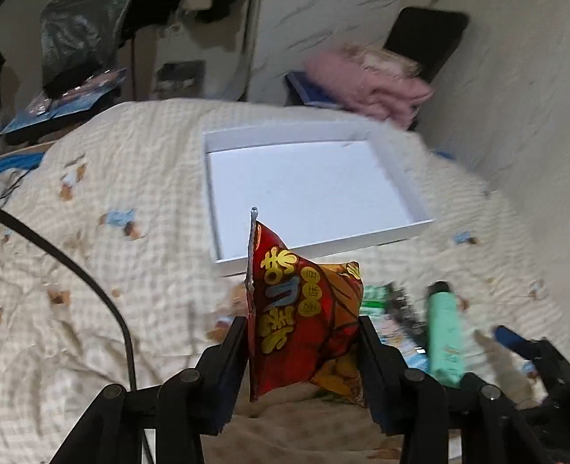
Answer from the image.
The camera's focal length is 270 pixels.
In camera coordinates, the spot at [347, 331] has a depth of 4 in.
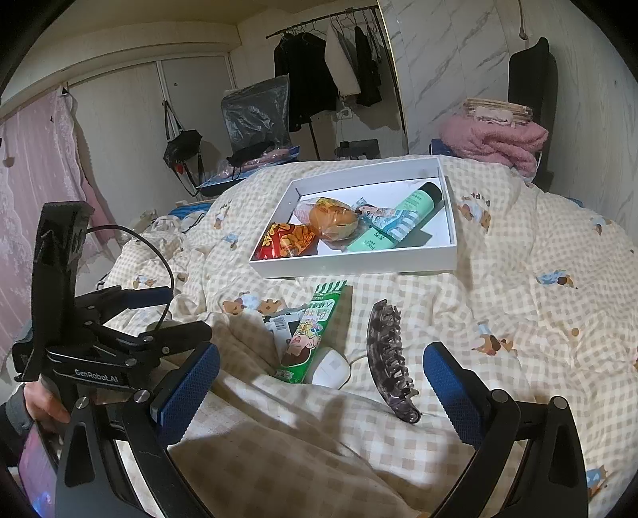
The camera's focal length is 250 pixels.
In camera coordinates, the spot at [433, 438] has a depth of 5 in.
